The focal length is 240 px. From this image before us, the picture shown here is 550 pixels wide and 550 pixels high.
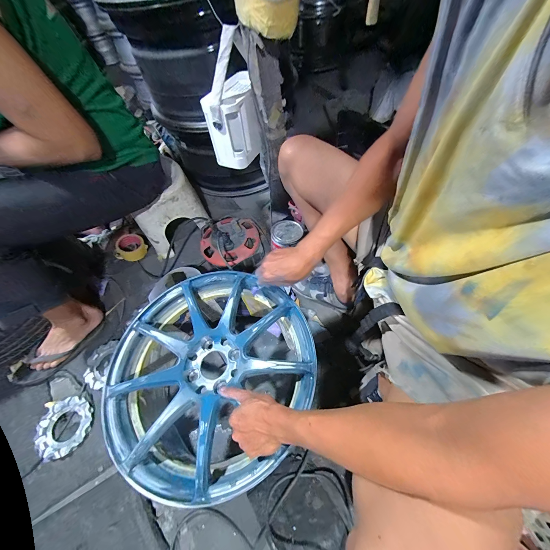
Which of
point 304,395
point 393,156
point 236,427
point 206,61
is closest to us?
point 393,156

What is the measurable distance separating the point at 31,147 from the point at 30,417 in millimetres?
729

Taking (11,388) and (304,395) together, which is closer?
(304,395)

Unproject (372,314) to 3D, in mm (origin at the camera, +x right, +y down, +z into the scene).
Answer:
(171, 69, 419)

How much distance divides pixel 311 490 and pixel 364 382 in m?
0.254

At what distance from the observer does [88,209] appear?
572 mm

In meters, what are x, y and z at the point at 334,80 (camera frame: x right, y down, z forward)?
(0.328, -1.074, 1.326)

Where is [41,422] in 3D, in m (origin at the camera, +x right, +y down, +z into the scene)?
(-0.608, 0.383, 0.624)

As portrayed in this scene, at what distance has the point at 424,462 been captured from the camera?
19.5 centimetres

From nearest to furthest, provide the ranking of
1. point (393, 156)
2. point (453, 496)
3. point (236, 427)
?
point (453, 496), point (393, 156), point (236, 427)

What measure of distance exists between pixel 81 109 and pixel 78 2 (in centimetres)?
152.2

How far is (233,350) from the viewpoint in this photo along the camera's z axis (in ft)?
1.763

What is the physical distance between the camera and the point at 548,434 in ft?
0.467

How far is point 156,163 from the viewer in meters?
0.663

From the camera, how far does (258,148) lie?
0.677 m

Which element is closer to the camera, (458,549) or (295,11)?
(458,549)

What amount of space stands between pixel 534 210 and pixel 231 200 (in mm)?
971

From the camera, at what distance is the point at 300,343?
0.504m

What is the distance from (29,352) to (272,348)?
727 millimetres

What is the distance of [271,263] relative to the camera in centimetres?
49.0

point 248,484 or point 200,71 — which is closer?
point 248,484

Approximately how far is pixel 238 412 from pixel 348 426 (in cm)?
21.5

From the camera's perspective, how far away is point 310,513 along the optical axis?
50.1 cm
